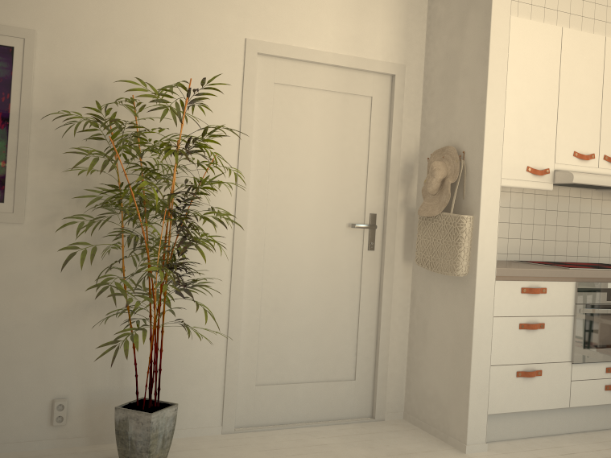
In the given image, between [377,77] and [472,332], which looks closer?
[472,332]

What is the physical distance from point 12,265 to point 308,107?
5.46ft

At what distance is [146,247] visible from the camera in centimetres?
305

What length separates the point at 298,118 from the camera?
3.84 metres

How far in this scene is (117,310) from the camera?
3229mm

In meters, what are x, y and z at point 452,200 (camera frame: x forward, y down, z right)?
(3.66, -0.15, 0.76)

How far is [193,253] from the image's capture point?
3613 mm

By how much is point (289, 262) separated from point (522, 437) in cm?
158

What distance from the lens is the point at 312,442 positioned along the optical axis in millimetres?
3649

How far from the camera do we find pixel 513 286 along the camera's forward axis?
3.72 m

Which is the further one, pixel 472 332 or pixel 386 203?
pixel 386 203

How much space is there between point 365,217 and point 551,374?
1.32m

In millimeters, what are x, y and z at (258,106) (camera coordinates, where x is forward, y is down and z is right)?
(3739, -642, -244)

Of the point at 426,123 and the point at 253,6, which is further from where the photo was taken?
the point at 426,123

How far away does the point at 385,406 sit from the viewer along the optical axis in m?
4.08

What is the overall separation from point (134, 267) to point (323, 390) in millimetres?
1247

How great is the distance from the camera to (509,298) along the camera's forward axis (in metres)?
3.71

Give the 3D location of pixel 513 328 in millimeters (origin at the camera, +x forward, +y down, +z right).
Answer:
(3726, 521, 1093)

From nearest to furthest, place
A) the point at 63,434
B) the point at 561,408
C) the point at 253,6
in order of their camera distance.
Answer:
1. the point at 63,434
2. the point at 253,6
3. the point at 561,408

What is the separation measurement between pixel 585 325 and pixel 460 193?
1056 mm

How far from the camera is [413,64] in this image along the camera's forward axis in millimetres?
4060

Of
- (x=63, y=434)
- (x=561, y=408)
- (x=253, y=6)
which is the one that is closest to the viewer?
(x=63, y=434)

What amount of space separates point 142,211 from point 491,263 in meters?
1.75
